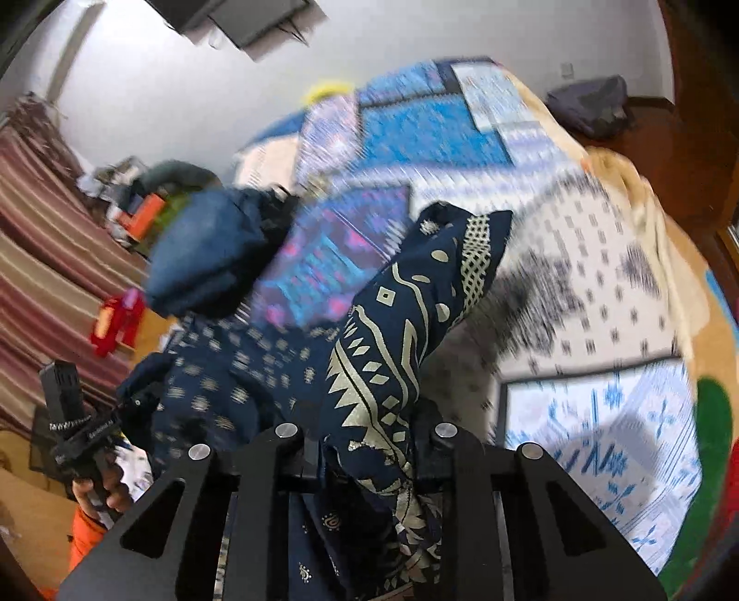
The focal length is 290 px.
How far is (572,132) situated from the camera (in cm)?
84.8

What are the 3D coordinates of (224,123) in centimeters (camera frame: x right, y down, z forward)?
(-74.1, -99.5, 117.5)

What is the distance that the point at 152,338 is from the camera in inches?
28.06

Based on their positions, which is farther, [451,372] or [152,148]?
[152,148]

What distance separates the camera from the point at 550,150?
0.295 meters

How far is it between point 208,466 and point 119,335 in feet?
4.216

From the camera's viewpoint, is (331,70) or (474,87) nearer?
(474,87)

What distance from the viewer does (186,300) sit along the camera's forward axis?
1.258 feet

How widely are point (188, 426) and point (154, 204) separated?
1529 mm

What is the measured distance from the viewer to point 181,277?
355mm

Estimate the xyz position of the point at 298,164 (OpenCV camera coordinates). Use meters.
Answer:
(-0.140, -0.320, 0.572)

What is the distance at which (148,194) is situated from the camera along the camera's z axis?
1.146m

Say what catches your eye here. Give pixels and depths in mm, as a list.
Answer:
- folded dark blue garment (202, 259): 348 mm
- quilt (600, 287): 140 mm

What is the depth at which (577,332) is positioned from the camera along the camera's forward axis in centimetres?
13.6

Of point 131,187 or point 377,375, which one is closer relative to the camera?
point 377,375

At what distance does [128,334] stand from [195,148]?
3.660 ft

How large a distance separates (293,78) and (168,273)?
4.006 feet

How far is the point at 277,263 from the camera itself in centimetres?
36.9
